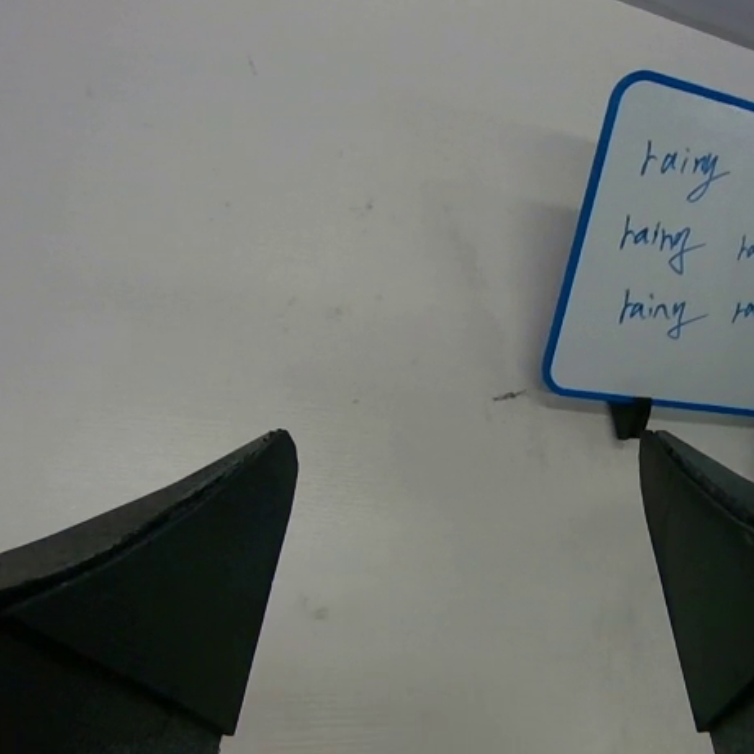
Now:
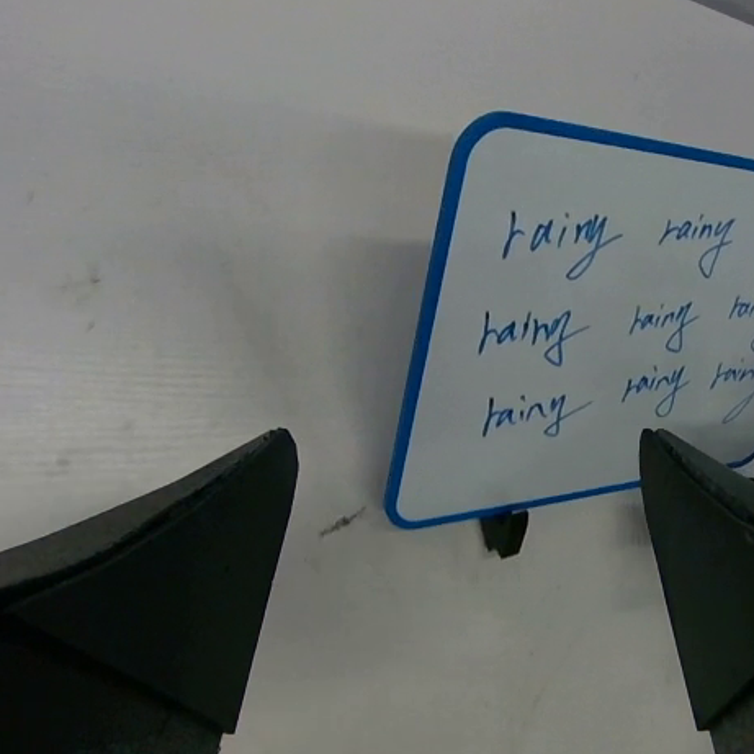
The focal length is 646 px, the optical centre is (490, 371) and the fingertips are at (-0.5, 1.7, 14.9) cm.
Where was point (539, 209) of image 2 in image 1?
[668, 142]
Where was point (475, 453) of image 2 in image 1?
[612, 338]
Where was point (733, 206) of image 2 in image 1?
out of view
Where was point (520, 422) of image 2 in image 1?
[649, 319]
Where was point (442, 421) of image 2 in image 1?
[590, 300]
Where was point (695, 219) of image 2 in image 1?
out of view
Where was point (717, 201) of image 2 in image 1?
out of view
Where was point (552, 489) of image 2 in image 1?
[672, 393]
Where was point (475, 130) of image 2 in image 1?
[626, 80]
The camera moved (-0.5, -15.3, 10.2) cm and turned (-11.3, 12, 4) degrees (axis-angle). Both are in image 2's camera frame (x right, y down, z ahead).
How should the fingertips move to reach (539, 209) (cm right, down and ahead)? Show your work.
Same point in image 1: (668, 142)
Lens distortion: small
Corrected for the turn = (668, 142) rotated by (11.3, -12, -4) degrees = (516, -12)
Disparity in y = -12 − 209 = -221 px
Pixels from centre = -12 − 371 = -383 px
Depth = (focal length × move down − pixels from centre × move ahead) ÷ disparity = (646 × (-15.3) − (-383) × 10.2) ÷ (-221) = (-9883.8 − (-3906.6)) ÷ (-221) = -5977.2 ÷ (-221) = 27.0 cm
Right of the camera = (x − centre x) × depth ÷ focal length = (539 − 490) × 27.0 ÷ 646 = 2.0 cm
Down from the camera = (y − centre y) × depth ÷ focal length = (209 − 371) × 27.0 ÷ 646 = -6.8 cm
Offset = (right, down, depth) − fingertips = (2.0, -6.8, 27.0) − (-0.5, 1.7, 14.9) = (2.5, -8.5, 12.1) cm
Between the fingers? no
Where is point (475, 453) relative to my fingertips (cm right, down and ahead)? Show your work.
Same point in image 1: (612, 338)
Lens distortion: small
Corrected for the turn = (612, 338) rotated by (11.3, -12, -4) degrees = (469, 205)
Disparity in y = 205 − 453 = -248 px
Pixels from centre = 205 − 371 = -166 px
Depth = (focal length × move down − pixels from centre × move ahead) ÷ disparity = (646 × (-15.3) − (-166) × 10.2) ÷ (-248) = (-9883.8 − (-1693.2)) ÷ (-248) = -8190.6 ÷ (-248) = 33.0 cm
Right of the camera = (x − centre x) × depth ÷ focal length = (475 − 490) × 33.0 ÷ 646 = -0.8 cm
Down from the camera = (y − centre y) × depth ÷ focal length = (453 − 371) × 33.0 ÷ 646 = 4.2 cm
Offset = (right, down, depth) − fingertips = (-0.8, 4.2, 33.0) − (-0.5, 1.7, 14.9) = (-0.3, 2.5, 18.1) cm
Between the fingers? no
